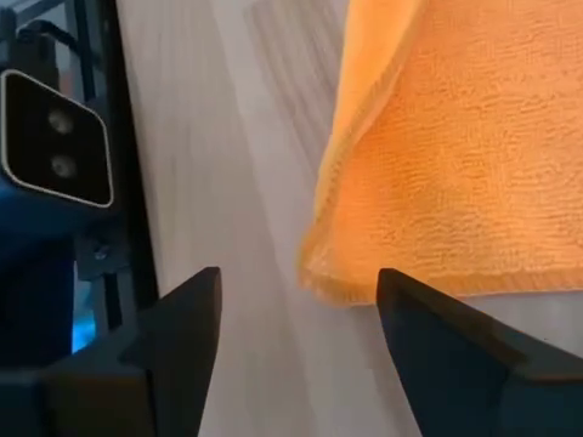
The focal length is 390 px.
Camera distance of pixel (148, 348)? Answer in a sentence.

I'd estimate 6.0 cm.

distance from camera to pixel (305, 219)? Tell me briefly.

Around 13.9 cm.

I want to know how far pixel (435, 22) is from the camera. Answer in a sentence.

It's roughly 14.0 cm from the lens.

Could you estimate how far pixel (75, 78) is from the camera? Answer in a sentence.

It's 18.0 cm away.

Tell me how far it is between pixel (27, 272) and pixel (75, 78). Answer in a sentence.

I get 9.3 cm.

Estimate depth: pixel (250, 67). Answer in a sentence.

It's roughly 16.0 cm from the lens.

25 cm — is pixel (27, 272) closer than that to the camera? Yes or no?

Yes.

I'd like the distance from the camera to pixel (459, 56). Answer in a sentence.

Pixel (459, 56) sits about 13.5 cm away.

